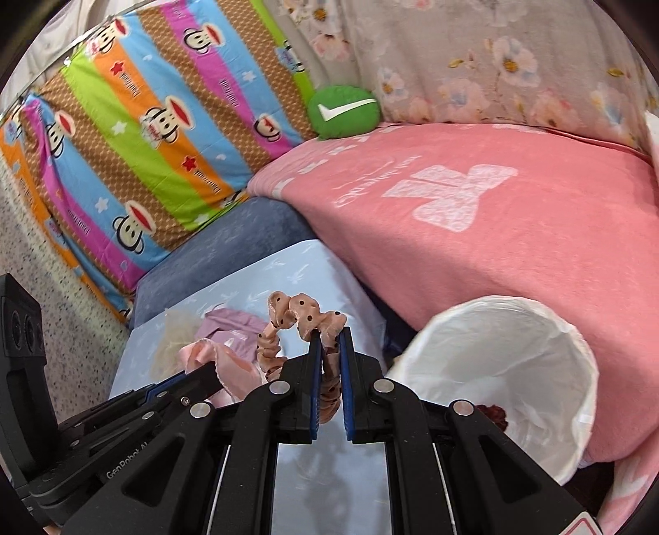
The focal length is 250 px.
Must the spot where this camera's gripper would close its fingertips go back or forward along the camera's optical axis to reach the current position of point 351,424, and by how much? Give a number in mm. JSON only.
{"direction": "back", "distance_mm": 62}

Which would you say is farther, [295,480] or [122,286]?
[122,286]

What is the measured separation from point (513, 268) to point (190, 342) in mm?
479

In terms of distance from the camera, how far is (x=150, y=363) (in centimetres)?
45.8

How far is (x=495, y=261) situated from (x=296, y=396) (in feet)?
1.02

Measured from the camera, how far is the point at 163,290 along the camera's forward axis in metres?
0.71

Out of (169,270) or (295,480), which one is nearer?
(295,480)

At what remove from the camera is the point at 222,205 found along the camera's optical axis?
104.9 centimetres

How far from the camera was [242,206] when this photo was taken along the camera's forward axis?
3.446 feet

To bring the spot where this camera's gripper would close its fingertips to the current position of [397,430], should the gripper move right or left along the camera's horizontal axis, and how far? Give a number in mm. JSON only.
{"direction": "right", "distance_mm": 17}

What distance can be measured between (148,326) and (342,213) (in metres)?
0.63

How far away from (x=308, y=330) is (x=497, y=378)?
389 millimetres

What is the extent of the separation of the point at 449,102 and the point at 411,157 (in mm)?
418

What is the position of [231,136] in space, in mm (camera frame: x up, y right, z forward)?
(601, -427, 916)

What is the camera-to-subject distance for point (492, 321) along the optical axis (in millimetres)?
280

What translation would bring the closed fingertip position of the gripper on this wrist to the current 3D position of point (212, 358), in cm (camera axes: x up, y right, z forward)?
(-1.6, -7.8, 1.6)

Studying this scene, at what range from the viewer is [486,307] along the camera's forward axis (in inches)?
10.70

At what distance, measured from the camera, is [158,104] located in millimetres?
651

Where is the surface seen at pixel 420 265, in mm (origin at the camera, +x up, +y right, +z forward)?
(18, 145, 398)

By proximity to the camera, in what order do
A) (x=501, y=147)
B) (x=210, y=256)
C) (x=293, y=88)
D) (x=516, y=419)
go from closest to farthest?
(x=516, y=419) < (x=501, y=147) < (x=210, y=256) < (x=293, y=88)

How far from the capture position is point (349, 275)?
21.31 inches

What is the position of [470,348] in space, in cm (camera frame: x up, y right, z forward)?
(-10.2, 19.9, 31.8)

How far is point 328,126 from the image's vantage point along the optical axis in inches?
42.47

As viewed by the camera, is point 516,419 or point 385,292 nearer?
point 516,419

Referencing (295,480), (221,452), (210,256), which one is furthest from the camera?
(210,256)

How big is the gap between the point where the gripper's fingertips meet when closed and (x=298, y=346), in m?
0.23

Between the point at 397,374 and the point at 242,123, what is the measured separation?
1115mm
